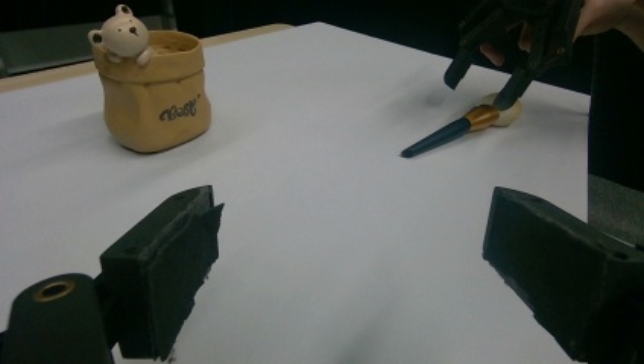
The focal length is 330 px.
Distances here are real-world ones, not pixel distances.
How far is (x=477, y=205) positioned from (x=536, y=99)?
0.305 metres

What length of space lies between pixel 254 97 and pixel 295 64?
0.425 ft

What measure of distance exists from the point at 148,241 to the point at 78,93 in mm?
370

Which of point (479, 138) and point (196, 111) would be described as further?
point (479, 138)

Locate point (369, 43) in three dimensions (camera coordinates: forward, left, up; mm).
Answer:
(597, -90, 252)

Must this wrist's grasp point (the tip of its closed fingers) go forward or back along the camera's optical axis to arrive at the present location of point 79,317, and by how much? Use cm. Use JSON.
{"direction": "back", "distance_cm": 6.1}

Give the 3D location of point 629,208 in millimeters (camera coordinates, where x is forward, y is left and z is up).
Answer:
(1331, -1261, -111)

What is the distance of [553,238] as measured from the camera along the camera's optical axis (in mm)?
73

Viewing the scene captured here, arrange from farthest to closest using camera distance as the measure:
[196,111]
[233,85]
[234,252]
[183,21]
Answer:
[183,21]
[233,85]
[196,111]
[234,252]

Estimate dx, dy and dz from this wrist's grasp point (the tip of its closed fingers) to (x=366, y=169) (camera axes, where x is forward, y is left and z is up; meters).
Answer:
(0.172, -0.029, 0.017)

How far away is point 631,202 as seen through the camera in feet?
4.470

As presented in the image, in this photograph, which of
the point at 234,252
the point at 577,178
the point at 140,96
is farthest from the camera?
the point at 577,178

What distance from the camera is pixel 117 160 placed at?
26.1cm

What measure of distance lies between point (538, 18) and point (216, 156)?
317mm

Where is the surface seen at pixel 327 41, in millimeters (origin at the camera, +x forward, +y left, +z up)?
(576, -12, 246)

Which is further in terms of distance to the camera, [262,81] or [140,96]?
[262,81]

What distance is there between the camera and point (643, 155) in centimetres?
118.9

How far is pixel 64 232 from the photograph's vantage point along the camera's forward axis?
0.200m

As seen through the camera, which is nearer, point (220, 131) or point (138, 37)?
point (138, 37)

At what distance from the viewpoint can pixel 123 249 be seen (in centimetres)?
6.3

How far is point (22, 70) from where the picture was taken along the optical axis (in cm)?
142.6

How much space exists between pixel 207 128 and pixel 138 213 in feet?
0.354

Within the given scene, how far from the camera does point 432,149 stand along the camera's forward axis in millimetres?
322

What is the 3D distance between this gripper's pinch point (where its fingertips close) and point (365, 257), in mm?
106

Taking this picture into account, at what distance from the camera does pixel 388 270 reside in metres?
0.202

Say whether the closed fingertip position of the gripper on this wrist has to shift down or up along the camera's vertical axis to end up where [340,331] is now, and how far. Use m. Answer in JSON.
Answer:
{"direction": "down", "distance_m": 0.070}

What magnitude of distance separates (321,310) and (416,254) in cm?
7.7
